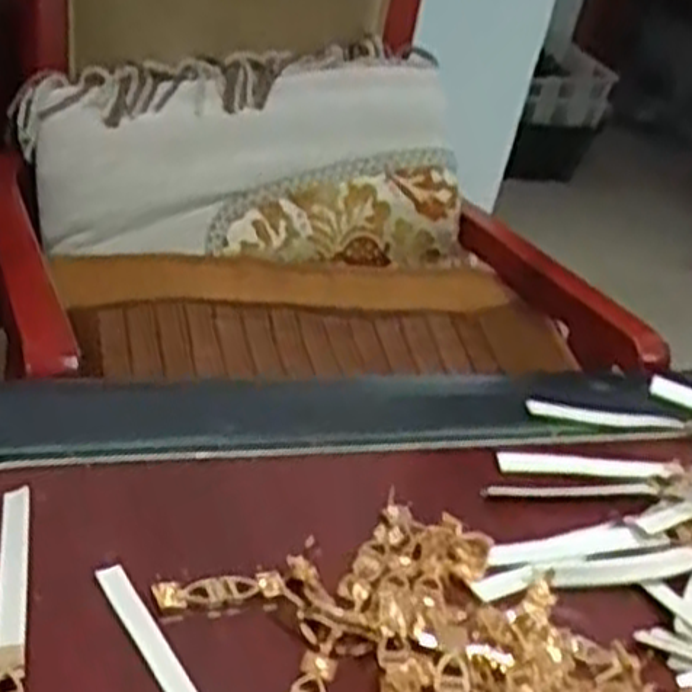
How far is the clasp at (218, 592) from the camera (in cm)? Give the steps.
Opposite edges: (154, 600), (285, 586)
Real size: about 4.9 cm
Size in pixels = sqrt((285 - 154)^2 + (600 - 586)^2) = 132 px
Focal length: about 1100 px
Distance from the camera = focal length * real size / size in pixels = 1100 * 4.9 / 132 = 40.8 cm
